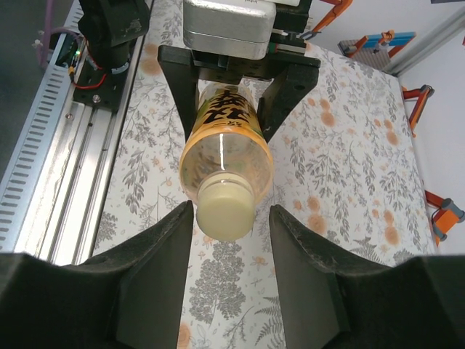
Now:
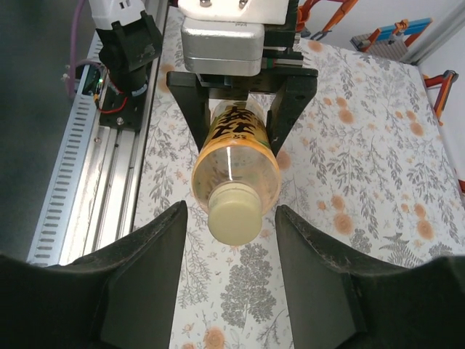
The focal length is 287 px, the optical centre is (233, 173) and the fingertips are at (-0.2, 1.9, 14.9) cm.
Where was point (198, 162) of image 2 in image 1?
[189, 147]
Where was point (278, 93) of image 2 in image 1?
[275, 80]
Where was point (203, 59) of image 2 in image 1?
[205, 35]
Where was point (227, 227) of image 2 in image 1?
[217, 221]
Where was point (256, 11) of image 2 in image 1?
out of view
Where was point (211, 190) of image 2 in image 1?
[199, 178]
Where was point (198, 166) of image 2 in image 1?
[188, 152]
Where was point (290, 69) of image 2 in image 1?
[292, 56]
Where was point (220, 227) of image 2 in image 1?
[210, 220]
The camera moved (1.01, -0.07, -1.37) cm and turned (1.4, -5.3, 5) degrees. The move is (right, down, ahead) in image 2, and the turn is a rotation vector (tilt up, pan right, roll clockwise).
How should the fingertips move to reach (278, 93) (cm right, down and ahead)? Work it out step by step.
Match in image 1: (275, 80)
Lens distortion: small
Without the rotation = (275, 80) rotated by (-1.4, 5.3, -5) degrees = (294, 82)
Shift in x = 294 − 278 = 16 px
Pixels from centre = 294 − 233 = 61 px
Depth = (focal length × move right − pixels from centre × move ahead) ÷ shift = (287 × 1.01 − 61 × (-1.37)) ÷ 16 = (289.87 − (-83.57)) ÷ 16 = 373.44 ÷ 16 = 23.3 cm
Right of the camera = (x − centre x) × depth ÷ focal length = (278 − 233) × 23.3 ÷ 287 = 3.7 cm
Down from the camera = (y − centre y) × depth ÷ focal length = (93 − 173) × 23.3 ÷ 287 = -6.5 cm
Offset = (right, down, depth) − fingertips = (3.7, -6.5, 23.3) − (-0.2, 1.9, 14.9) = (3.9, -8.4, 8.4) cm
Between the fingers? no
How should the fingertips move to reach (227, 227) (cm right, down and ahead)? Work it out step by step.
Match in image 1: (217, 221)
Lens distortion: small
Without the rotation = (217, 221) rotated by (-1.4, 5.3, -5) degrees = (248, 228)
Shift in x = 248 − 227 = 21 px
Pixels from centre = 248 − 233 = 15 px
Depth = (focal length × move right − pixels from centre × move ahead) ÷ shift = (287 × 1.01 − 15 × (-1.37)) ÷ 21 = (289.87 − (-20.55)) ÷ 21 = 310.42 ÷ 21 = 14.8 cm
Right of the camera = (x − centre x) × depth ÷ focal length = (227 − 233) × 14.8 ÷ 287 = -0.3 cm
Down from the camera = (y − centre y) × depth ÷ focal length = (227 − 173) × 14.8 ÷ 287 = 2.8 cm
Offset = (right, down, depth) − fingertips = (-0.3, 2.8, 14.8) − (-0.2, 1.9, 14.9) = (-0.1, 0.9, -0.1) cm
Between the fingers? yes
